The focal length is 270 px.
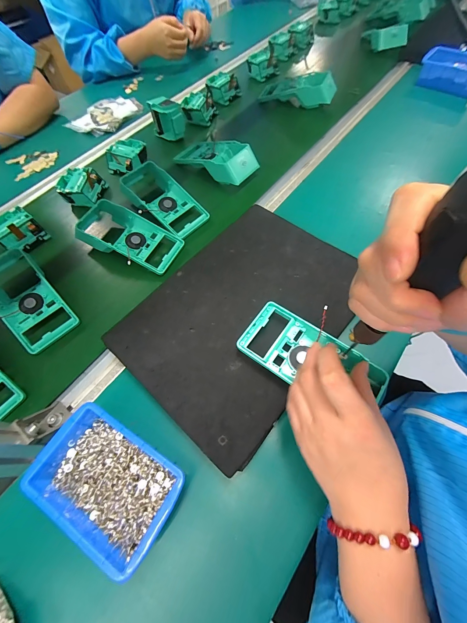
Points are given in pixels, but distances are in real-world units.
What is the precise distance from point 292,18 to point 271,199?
3.167 ft

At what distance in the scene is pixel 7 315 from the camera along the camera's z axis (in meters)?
0.41

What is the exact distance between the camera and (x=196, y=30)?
78.0 cm

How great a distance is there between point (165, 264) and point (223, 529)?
0.37 metres

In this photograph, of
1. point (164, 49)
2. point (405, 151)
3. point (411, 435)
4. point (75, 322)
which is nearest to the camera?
point (411, 435)

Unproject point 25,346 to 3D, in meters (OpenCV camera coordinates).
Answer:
(-0.307, 0.052, 0.392)

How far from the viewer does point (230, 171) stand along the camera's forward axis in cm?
51.3

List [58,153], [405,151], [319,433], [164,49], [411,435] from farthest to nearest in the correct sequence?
[164,49], [58,153], [405,151], [411,435], [319,433]

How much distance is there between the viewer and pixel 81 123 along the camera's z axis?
0.68 metres

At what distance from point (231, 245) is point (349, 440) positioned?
0.32 m

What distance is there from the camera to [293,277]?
0.40 m

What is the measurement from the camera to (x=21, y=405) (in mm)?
353

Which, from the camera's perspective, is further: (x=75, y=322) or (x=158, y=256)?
(x=158, y=256)

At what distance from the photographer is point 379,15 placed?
0.89 metres

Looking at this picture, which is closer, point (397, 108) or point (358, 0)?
point (397, 108)

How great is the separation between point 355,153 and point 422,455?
0.58 meters

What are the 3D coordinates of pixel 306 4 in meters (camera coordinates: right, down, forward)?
(0.272, -1.153, 0.998)

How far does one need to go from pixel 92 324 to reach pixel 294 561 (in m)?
0.40

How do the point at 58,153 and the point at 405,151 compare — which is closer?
the point at 405,151

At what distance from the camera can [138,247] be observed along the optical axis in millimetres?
469

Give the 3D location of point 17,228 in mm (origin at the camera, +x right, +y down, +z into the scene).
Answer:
(-383, -148, 473)

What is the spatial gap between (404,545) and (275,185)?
562mm

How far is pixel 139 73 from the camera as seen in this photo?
0.81 m
